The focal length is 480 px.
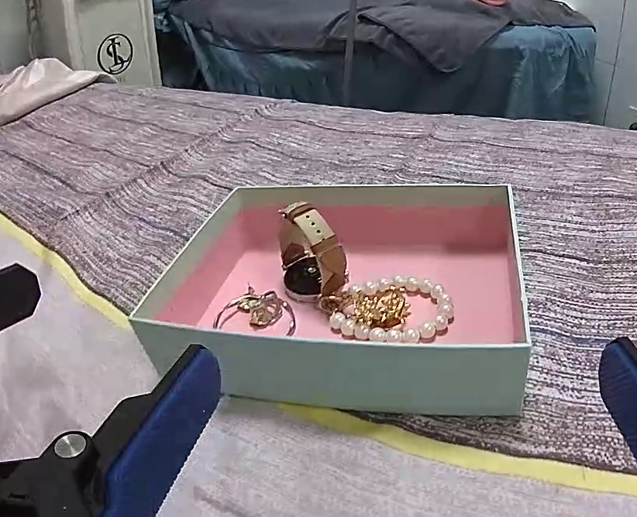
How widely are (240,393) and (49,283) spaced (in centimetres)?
19.9

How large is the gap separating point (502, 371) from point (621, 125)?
1381mm

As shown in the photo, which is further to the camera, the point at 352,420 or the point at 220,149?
the point at 220,149

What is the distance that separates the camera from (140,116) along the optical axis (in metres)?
0.617

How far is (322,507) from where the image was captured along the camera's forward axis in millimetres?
186

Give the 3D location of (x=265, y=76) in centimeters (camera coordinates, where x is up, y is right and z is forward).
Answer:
(52.4, -16.9, 131.9)

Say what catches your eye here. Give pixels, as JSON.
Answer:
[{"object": "tan-strap watch", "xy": [309, 258]}, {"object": "pearl bracelet", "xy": [402, 312]}]

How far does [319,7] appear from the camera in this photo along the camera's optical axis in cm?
122.2

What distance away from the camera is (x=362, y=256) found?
332 mm

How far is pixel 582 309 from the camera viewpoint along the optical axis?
253 millimetres

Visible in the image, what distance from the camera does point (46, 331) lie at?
29.4cm

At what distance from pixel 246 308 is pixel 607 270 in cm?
24.0

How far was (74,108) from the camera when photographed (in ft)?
2.128

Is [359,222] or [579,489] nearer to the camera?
[579,489]

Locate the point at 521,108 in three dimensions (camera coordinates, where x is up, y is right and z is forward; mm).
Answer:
(317, 424, 903)

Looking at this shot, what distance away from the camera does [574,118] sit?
1.032 metres

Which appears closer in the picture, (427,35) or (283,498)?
(283,498)

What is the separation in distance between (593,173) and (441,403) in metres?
0.279
